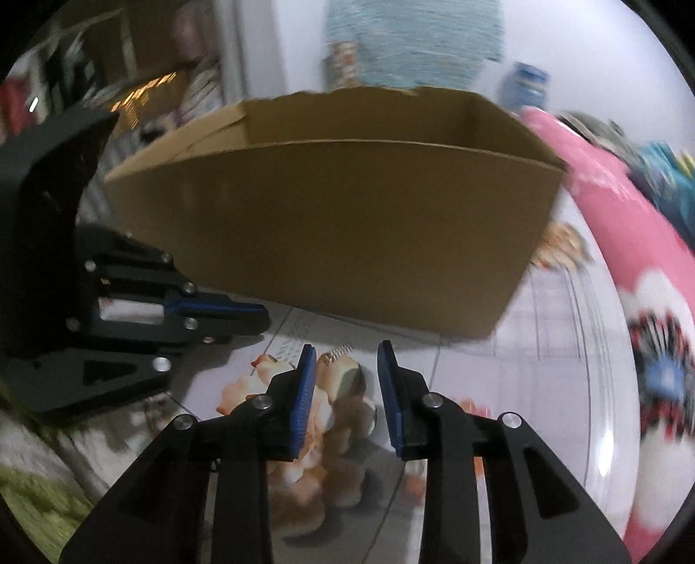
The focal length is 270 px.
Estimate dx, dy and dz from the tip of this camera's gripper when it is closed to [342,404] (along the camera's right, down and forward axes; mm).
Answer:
(-3, 26, 3)

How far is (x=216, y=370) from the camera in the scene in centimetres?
15.2

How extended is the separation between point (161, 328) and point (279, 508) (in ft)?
0.34

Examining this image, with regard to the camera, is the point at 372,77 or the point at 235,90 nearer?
the point at 235,90

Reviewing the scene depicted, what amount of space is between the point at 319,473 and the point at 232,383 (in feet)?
0.24

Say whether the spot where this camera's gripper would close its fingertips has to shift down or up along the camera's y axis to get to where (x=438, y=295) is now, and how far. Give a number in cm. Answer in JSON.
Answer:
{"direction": "up", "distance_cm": 3.2}

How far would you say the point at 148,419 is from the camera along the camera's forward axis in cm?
12.6

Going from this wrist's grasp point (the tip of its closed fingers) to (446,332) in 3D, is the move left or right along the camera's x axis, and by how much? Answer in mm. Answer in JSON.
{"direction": "right", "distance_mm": 60}

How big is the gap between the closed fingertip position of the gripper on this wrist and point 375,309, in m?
0.04

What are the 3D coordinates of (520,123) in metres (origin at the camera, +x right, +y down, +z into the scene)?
(0.094, -0.088, 0.100)

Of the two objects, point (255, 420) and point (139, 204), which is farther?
point (139, 204)

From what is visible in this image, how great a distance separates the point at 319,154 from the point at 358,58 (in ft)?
7.25

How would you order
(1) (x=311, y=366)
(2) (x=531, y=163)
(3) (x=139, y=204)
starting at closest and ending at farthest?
(2) (x=531, y=163)
(1) (x=311, y=366)
(3) (x=139, y=204)

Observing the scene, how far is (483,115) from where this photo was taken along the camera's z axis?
0.18 metres

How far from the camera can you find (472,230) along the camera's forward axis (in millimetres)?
93

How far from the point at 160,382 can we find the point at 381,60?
7.365 ft

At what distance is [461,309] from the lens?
0.13 m

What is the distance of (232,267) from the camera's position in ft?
0.52

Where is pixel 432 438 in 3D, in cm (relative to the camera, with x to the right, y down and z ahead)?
(2.6, 4.5, 6.7)

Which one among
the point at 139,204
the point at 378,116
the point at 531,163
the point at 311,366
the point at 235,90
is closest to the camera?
the point at 531,163

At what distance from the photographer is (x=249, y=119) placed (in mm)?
285

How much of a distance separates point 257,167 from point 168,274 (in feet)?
0.27

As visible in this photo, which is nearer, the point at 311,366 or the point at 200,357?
the point at 311,366

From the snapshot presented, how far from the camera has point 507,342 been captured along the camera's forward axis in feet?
0.46

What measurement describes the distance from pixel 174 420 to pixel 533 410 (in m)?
0.16

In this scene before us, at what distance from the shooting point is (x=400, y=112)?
0.782 feet

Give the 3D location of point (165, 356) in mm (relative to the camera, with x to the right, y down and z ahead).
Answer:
(-79, 31, 96)
